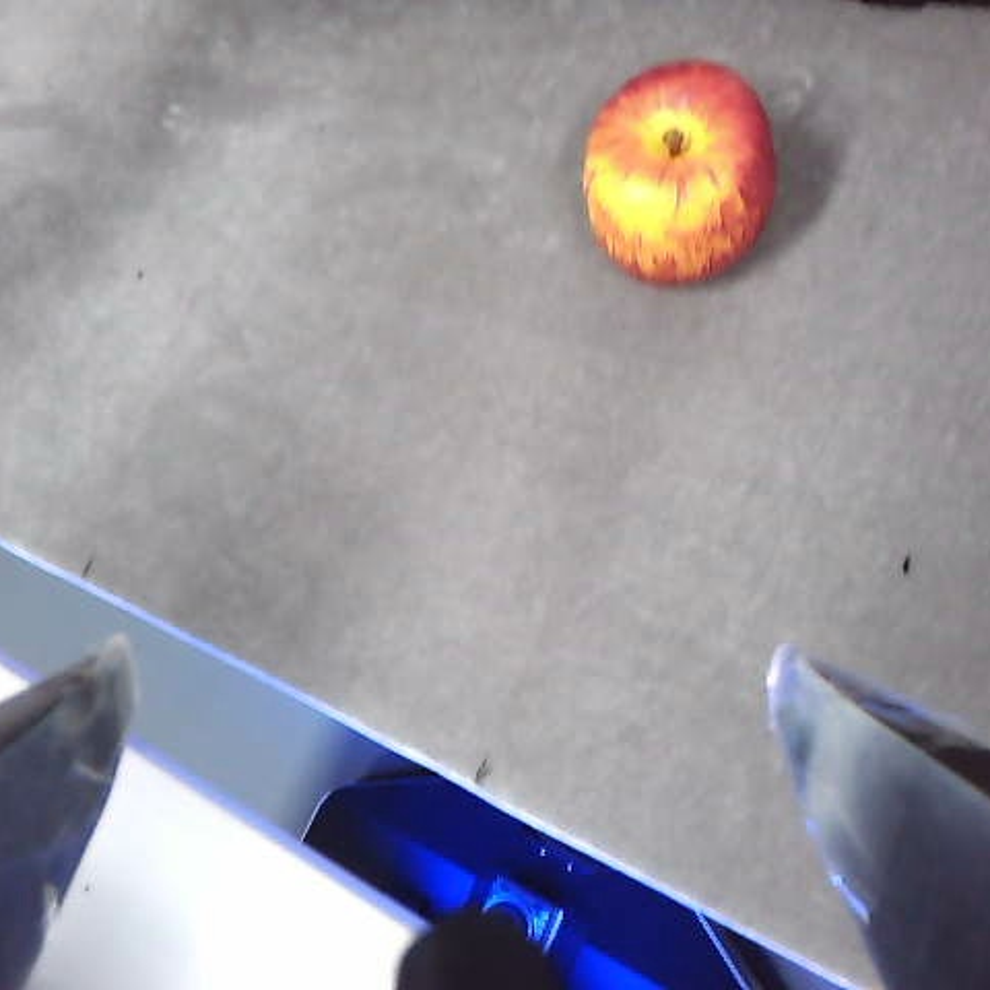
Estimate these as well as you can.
1. Could a parallel gripper set to 5 cm close around the streaked apple? Return a boolean.
False
2. I want to know how far the rough table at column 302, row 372 is from the camera. Report lengths in cm. Leave out the unit.
42.9
